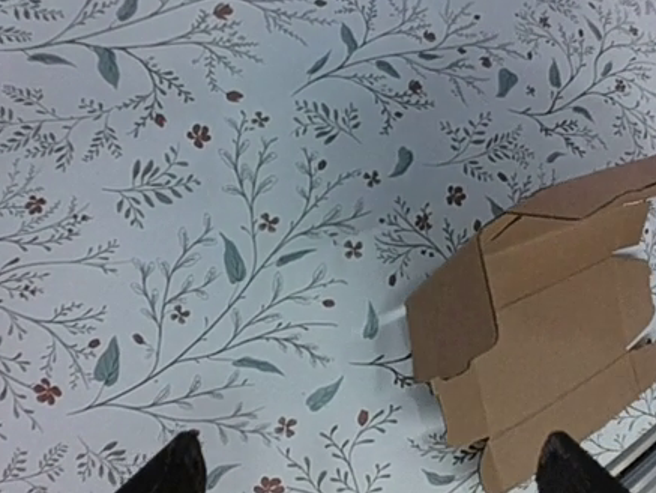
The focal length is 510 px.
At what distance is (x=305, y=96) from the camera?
371 millimetres

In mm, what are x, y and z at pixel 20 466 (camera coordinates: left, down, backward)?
(213, 155, -291)

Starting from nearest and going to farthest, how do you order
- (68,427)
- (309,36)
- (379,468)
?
(68,427)
(379,468)
(309,36)

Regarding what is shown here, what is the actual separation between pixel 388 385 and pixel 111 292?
0.201 meters

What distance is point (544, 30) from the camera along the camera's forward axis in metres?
0.434

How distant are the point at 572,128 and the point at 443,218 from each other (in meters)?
0.167

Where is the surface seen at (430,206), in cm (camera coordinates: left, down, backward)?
(-7.7, -3.0, -38.1)

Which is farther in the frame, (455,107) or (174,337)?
(455,107)

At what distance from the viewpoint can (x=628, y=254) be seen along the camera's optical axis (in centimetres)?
41.0

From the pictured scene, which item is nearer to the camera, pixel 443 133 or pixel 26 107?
pixel 26 107

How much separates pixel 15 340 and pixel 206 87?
0.225 m

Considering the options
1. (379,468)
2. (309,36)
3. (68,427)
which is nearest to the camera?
(68,427)

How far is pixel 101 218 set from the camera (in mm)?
328

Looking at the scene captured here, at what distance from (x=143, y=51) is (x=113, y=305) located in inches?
7.28

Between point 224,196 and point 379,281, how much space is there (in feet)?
0.408

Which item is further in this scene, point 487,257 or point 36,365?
point 36,365

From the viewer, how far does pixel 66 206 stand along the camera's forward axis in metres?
0.323

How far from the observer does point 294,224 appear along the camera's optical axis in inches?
14.04

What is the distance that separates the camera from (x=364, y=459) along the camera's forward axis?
344 millimetres

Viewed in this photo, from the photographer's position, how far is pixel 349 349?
35.3 cm

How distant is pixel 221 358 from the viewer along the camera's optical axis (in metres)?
0.334

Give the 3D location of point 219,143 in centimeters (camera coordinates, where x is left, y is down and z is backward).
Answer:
(7.7, -7.2, -35.3)

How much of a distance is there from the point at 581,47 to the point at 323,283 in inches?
13.85
